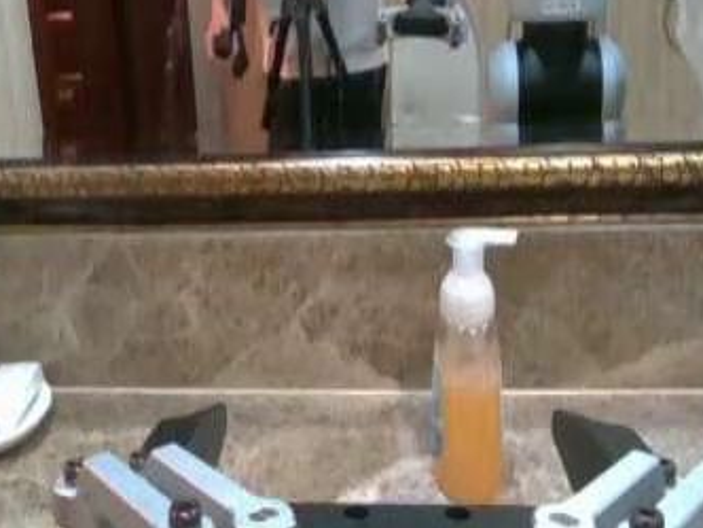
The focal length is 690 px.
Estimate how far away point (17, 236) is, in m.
0.630
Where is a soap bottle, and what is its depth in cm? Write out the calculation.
Position in the image: (466, 361)
Endpoints: (435, 364), (501, 367)
Size in pixels = √((501 - 435)² + (367 - 364)²) = 66 px
Physical size ≈ 4.7 cm
Depth = focal length · physical size / size in pixels = 690 · 4.7 / 66 = 49.1 cm
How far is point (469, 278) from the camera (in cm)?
50.0
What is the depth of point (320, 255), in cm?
60.8
